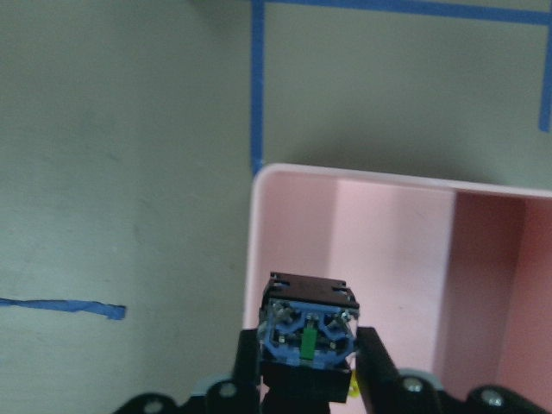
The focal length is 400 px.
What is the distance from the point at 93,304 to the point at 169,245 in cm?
7.7

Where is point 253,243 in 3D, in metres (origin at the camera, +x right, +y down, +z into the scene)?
(-0.013, 0.019, 0.215)

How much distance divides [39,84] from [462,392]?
0.422m

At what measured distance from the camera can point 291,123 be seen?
307mm

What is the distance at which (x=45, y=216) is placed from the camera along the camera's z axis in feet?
1.002

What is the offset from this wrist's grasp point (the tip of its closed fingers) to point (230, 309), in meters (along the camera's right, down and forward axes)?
(-0.050, 0.024, 0.164)

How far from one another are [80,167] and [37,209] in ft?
0.152

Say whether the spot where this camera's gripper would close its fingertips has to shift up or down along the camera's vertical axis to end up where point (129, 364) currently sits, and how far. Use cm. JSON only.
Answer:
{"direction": "down", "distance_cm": 6.9}

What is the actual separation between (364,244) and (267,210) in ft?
0.272

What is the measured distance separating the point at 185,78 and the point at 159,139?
4.9 centimetres

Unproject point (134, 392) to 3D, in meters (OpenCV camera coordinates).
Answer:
(-0.117, 0.152, 0.329)

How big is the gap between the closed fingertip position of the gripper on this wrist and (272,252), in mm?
160

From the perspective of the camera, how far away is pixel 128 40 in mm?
292

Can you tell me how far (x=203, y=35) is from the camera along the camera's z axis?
29.5 centimetres

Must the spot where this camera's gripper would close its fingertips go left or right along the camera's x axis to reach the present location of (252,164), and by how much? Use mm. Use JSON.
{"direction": "left", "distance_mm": 31}

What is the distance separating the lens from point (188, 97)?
0.300 meters

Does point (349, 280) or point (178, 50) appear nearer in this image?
point (178, 50)

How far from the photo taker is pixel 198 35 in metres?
0.295

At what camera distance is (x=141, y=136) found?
302 mm

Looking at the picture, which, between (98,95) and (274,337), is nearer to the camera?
(274,337)

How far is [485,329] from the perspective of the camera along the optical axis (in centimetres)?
33.9

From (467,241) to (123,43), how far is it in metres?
0.308

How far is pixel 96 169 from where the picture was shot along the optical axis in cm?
30.3

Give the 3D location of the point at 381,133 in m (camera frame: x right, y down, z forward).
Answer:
(0.082, -0.059, 0.313)

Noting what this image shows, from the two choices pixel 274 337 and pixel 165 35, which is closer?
pixel 274 337
